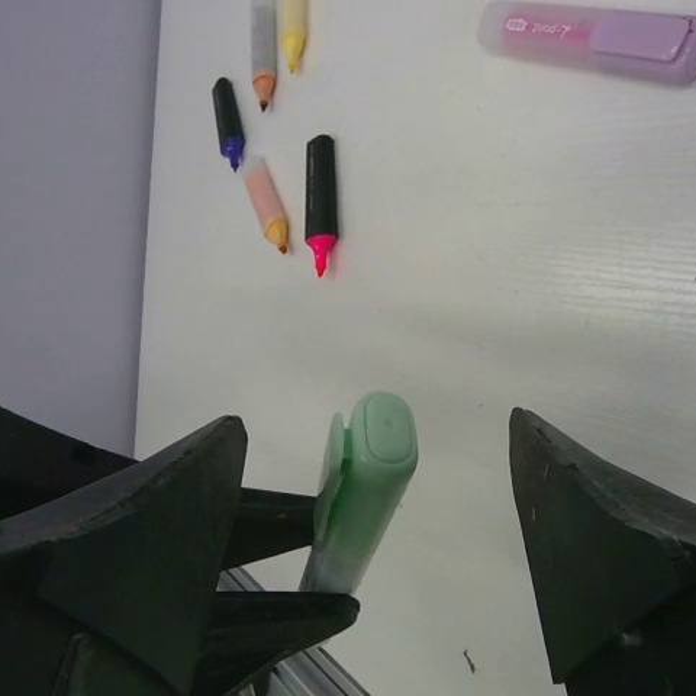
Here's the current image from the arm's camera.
[request] How big is the sideways gap from the hand to the lilac pen near x=635, y=44, and which way?
[reply] Right: 0.099 meters.
[request] Project the fingertip-to-lilac pen near x=635, y=44 vector onto the approach axis: how long is it?
[reply] 0.150 meters.
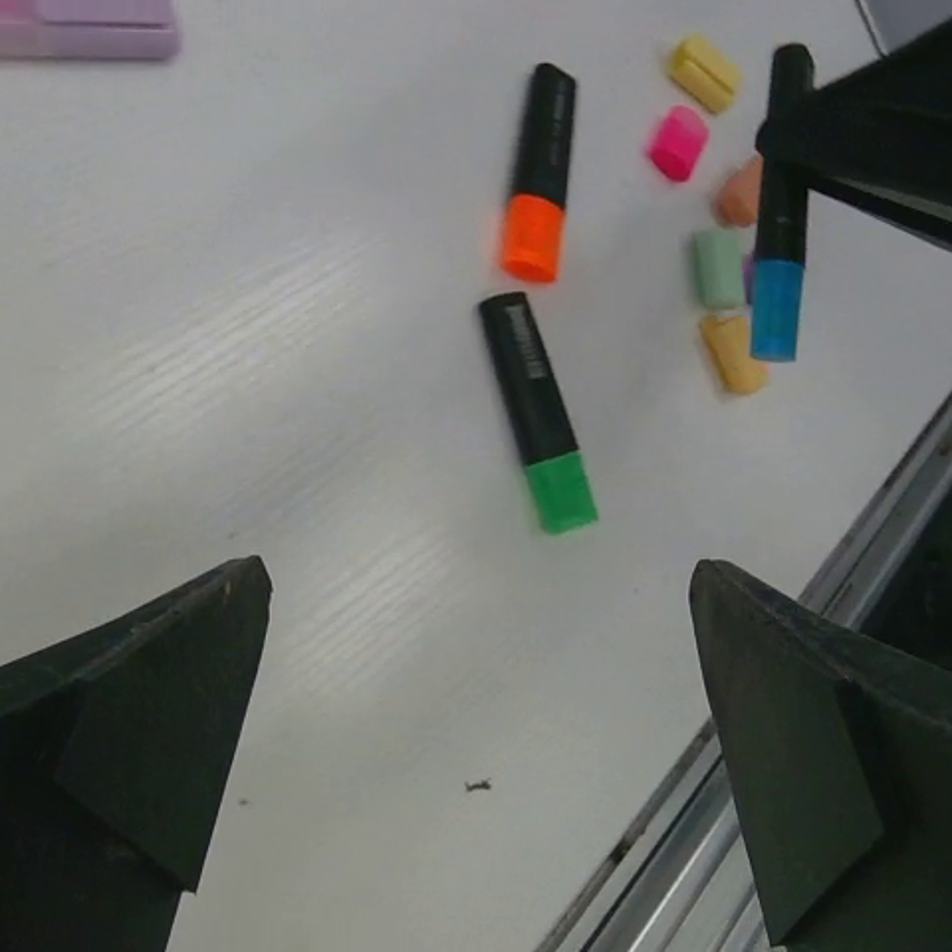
[request] How big is the sideways gap from the hand to the pink cap near x=683, y=137, and which way?
[reply] Right: 0.096 meters.
[request] Project the fingertip-to-pink cap near x=683, y=137 vector onto the approach axis: how long is it?
[reply] 0.306 meters.
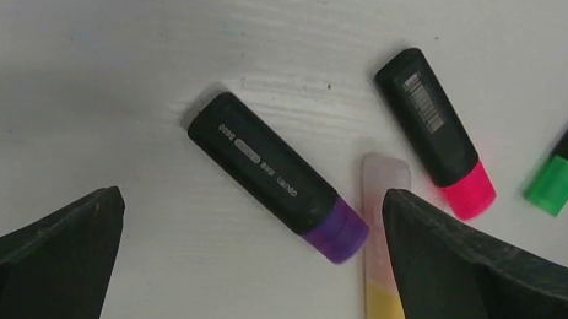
[request] How big is the sideways gap from the hand to the green cap near x=560, y=178, and which way?
[reply] Right: 0.175 meters.
[request] Project the fingertip-to-green cap near x=560, y=178 vector onto the approach axis: how long is it?
[reply] 0.078 meters.
